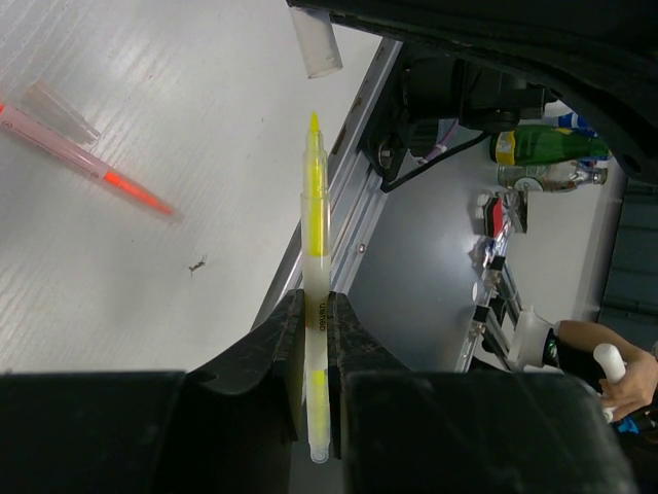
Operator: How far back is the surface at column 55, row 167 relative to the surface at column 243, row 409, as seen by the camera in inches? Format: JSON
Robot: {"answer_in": 5.8}
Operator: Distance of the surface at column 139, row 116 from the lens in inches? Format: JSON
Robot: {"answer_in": 8.7}
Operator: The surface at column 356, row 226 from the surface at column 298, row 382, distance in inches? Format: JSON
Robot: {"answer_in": 12.3}
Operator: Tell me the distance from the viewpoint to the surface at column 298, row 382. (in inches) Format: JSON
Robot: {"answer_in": 4.0}
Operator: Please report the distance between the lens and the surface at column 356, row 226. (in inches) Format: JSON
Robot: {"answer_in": 16.0}
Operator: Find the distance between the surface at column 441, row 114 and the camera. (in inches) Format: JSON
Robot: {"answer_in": 16.2}
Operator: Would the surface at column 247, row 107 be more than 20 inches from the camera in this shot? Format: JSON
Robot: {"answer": false}
